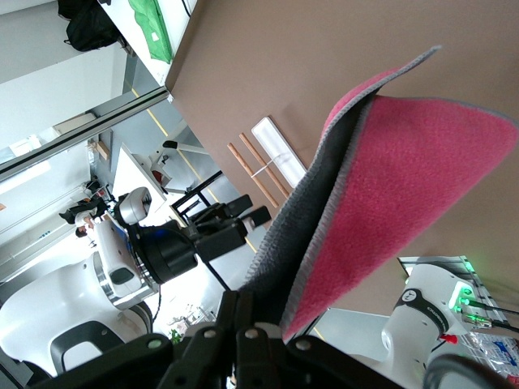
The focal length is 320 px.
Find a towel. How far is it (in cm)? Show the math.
Location: (395, 160)
Edges: (318, 146), (407, 244)
Span in the image = √((407 − 318)² + (244 − 146)²) = 132 px
True span ≈ 8.1 cm
Distance = focal length × true span ÷ span in the image = 320 × 8.1 ÷ 132 = 19.6 cm
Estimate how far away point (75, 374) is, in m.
0.093
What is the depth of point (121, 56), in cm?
275.8
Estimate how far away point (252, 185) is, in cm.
127.2
